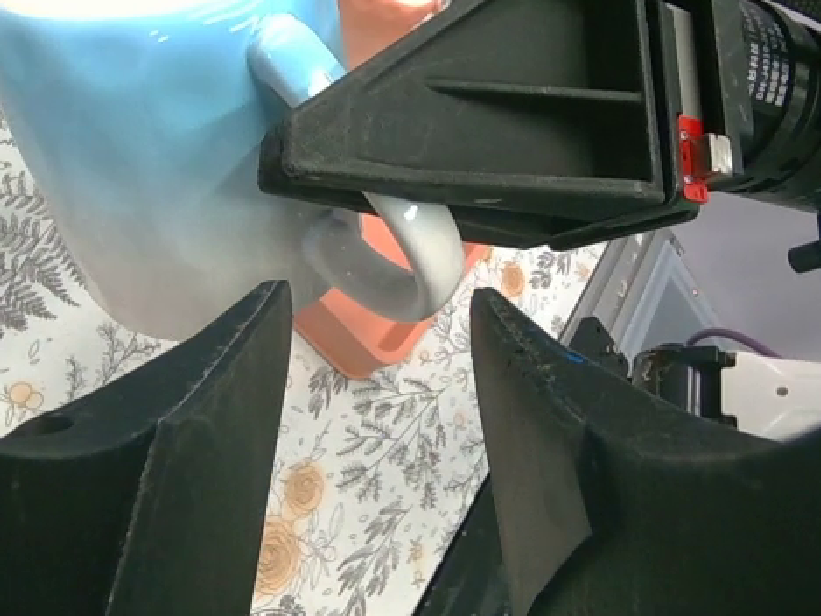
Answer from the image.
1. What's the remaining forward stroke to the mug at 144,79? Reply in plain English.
Around 2.6 centimetres to go.
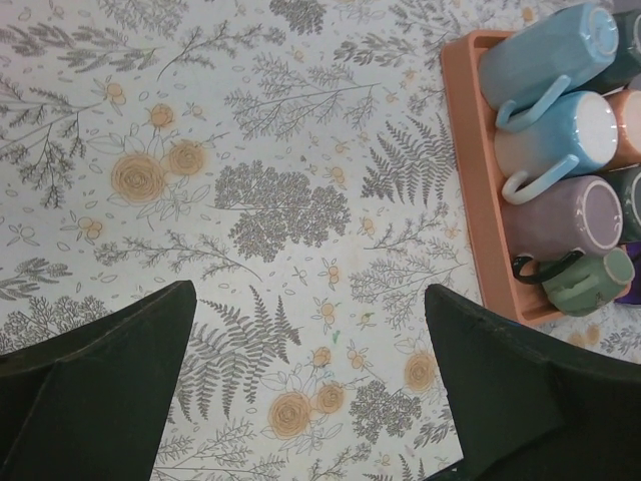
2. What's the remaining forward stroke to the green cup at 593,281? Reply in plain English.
Around 15.4 centimetres to go.
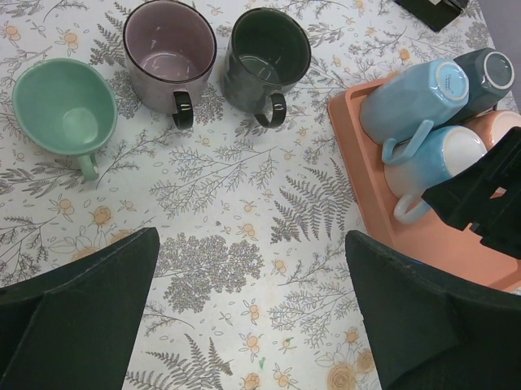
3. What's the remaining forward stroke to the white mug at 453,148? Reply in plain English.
Around 19.6 centimetres to go.
